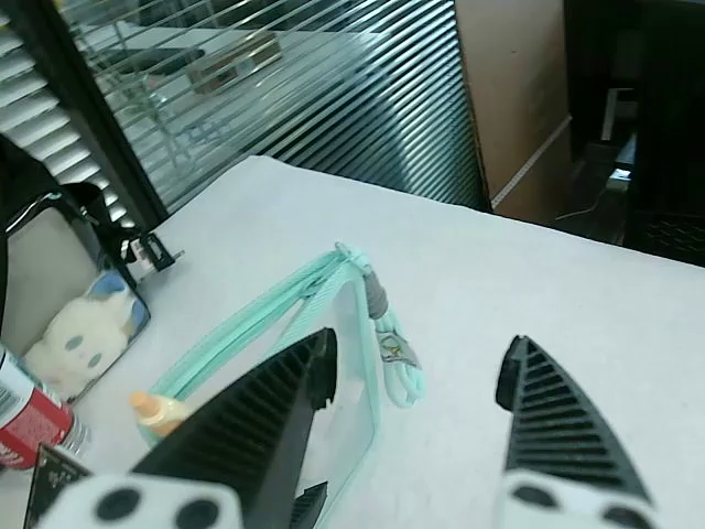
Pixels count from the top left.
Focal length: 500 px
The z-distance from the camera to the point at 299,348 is 4.9 inches.
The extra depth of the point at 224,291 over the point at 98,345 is 2.8 inches.
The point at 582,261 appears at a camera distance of 18.5 inches.
